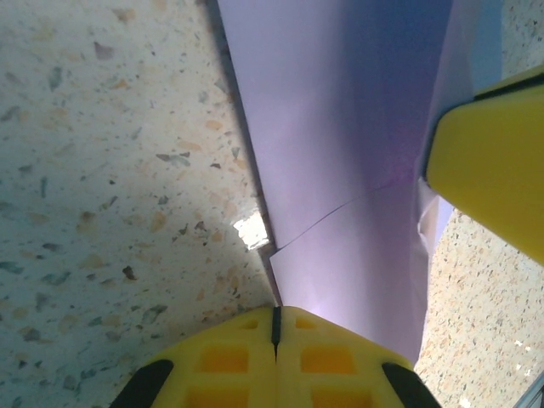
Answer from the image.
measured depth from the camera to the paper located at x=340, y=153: 8 cm
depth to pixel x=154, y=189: 7 cm
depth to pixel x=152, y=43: 6 cm
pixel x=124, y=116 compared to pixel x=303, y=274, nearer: Pixel x=124, y=116
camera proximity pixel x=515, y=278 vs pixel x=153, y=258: Pixel x=153, y=258
